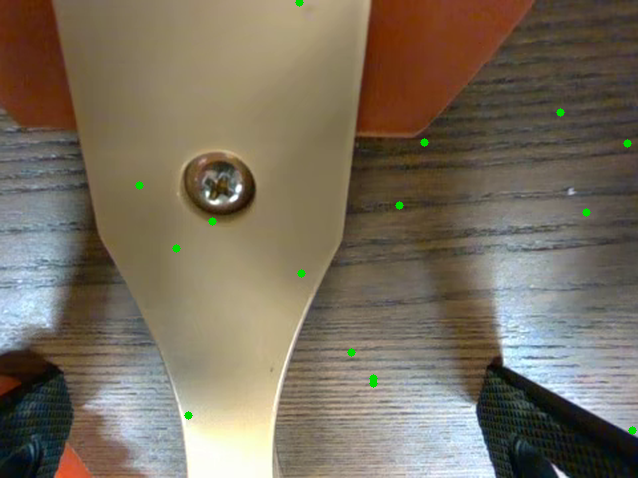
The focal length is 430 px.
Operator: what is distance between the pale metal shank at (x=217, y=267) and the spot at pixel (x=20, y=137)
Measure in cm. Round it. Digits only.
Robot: 4
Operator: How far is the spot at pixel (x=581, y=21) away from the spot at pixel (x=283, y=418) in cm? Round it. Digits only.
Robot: 9
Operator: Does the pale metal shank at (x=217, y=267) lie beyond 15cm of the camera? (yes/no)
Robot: no
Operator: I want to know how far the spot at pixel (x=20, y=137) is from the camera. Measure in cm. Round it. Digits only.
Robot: 6
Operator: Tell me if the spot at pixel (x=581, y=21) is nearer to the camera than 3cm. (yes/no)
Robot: no
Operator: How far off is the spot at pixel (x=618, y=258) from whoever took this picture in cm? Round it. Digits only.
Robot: 8
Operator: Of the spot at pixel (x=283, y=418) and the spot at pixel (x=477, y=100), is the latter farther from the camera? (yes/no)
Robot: no
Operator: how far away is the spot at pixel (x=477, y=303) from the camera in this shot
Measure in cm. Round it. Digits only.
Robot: 9
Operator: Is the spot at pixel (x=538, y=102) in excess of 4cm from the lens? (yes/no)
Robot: yes
